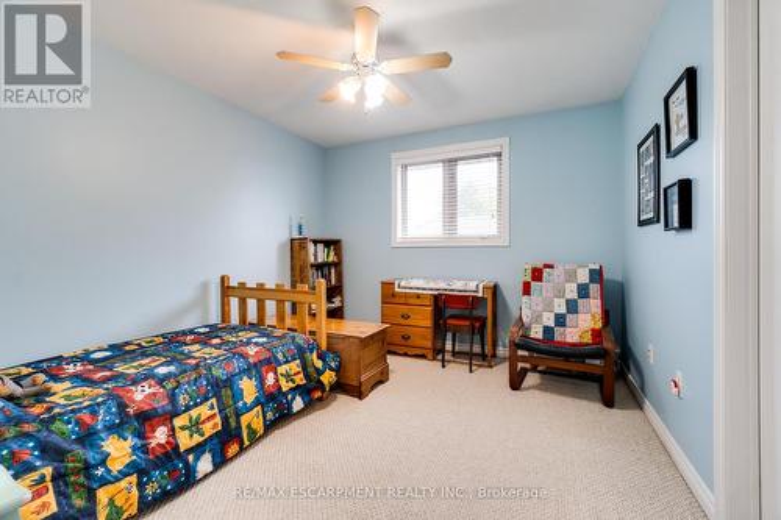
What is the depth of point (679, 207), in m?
1.637
